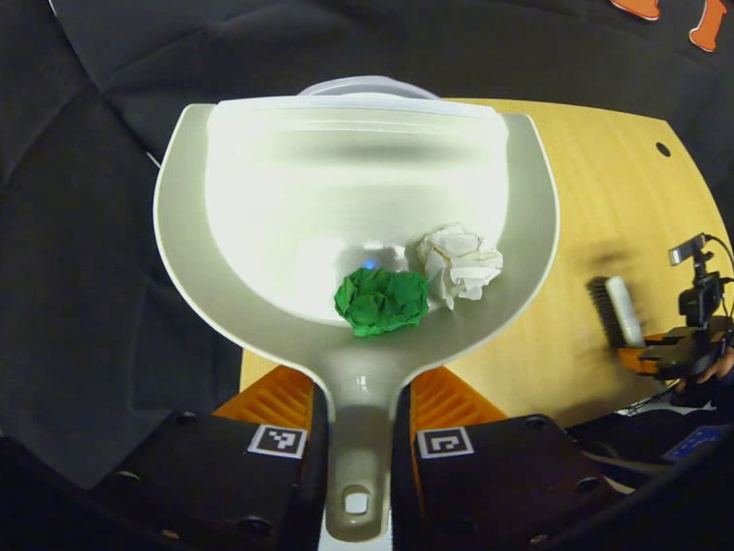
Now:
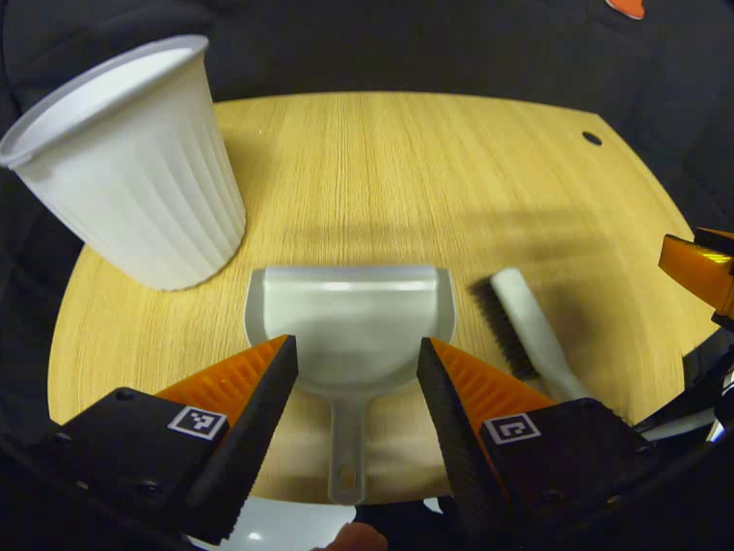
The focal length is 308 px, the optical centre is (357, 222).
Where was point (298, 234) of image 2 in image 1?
hidden
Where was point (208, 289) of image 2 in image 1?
hidden
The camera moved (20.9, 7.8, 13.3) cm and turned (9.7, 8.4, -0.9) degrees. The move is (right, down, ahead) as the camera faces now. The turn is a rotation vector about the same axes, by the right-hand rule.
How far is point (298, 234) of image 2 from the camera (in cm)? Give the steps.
Match in image 1: hidden, so can't triangulate
Depth by eye ≈ 26.2 cm
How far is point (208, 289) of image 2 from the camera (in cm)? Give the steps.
Match in image 1: hidden, so can't triangulate
Depth by eye ≈ 22.8 cm
